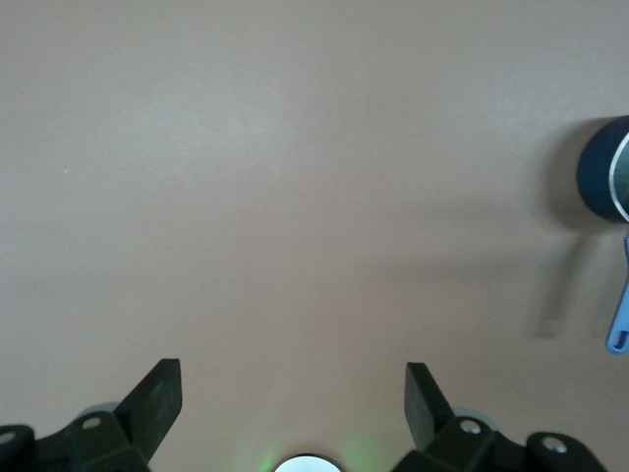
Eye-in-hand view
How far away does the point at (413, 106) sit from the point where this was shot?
57 centimetres

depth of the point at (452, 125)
57 centimetres

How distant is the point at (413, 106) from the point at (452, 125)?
7 centimetres

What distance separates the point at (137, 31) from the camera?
57 centimetres

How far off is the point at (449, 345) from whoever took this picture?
64 centimetres

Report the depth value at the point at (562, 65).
55 centimetres

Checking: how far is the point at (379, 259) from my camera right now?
62 centimetres

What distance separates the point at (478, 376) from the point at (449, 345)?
7 centimetres

